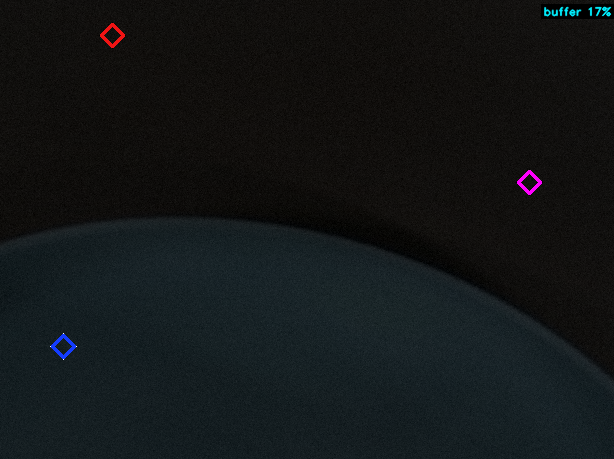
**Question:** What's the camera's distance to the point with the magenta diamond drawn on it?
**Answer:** It's roughly 0.134 m from the lens.

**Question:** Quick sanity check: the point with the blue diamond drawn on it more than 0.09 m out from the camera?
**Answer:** yes

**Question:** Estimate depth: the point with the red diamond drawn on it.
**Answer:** Its depth is about 0.132 m.

